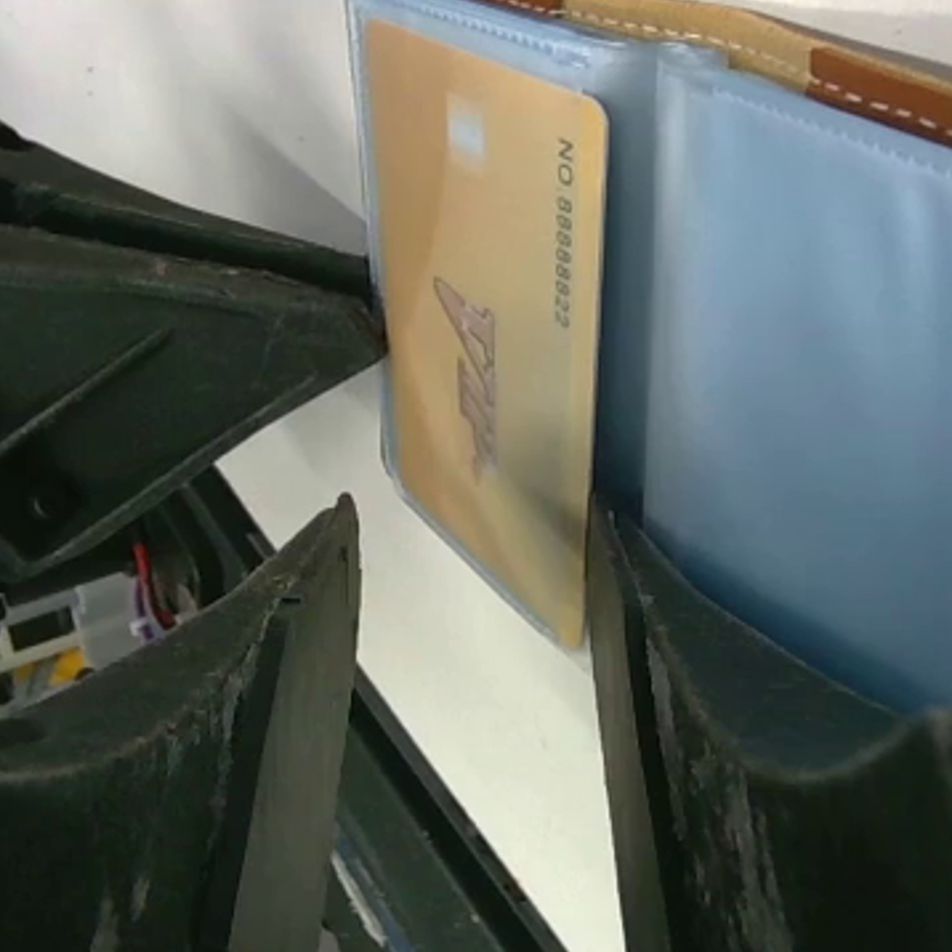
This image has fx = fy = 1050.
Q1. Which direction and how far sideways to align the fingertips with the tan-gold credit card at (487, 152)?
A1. 0.3 cm right

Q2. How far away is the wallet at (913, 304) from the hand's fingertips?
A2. 7.9 cm

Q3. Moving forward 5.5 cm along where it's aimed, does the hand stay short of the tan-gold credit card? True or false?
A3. false

